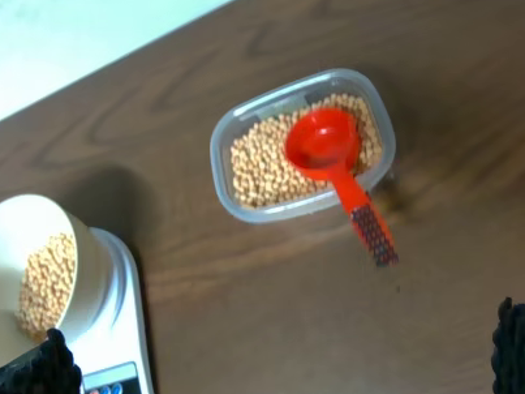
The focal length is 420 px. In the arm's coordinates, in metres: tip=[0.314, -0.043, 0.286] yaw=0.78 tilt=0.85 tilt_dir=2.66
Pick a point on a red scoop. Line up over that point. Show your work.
Red scoop: at (323, 142)
Where the gripper would land: (387, 371)
Error right in the image: about -0.031 m
Error up in the image: about 0.189 m
Image right, in the arm's axes = (cos(yaw), sin(yaw)) = (cos(0.78), sin(0.78)) = (0.711, 0.703)
Image up, in the arm's axes = (-sin(yaw), cos(yaw)) = (-0.703, 0.711)
Move = error right * image right + error up * image up = -0.031 * (0.711, 0.703) + 0.189 * (-0.703, 0.711) = (-0.155, 0.113) m
Target = tip + move = (0.314, -0.043) + (-0.155, 0.113) = (0.159, 0.070) m
Length of the move = sqrt((-0.155)^2 + 0.113^2) = 0.192 m
Lined up already (within 0.02 m)? 0.192 >= 0.02, so no
